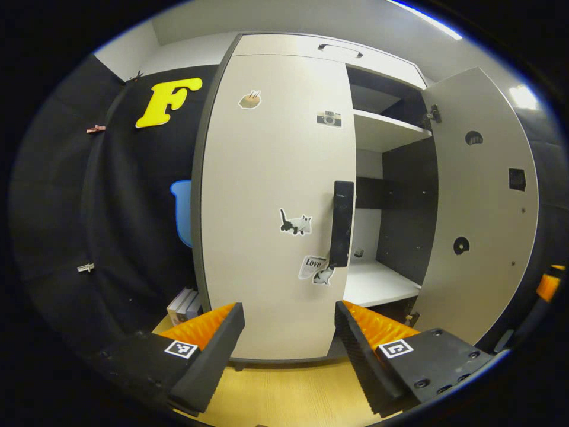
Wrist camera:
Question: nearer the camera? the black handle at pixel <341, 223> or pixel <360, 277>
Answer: black handle at pixel <341, 223>

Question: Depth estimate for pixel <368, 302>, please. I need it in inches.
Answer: 14.2

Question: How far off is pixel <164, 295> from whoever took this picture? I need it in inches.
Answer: 25.9

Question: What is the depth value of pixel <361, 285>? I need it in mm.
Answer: 447

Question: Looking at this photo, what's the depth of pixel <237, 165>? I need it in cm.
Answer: 28.1

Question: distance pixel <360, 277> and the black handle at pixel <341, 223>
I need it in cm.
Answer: 34.2

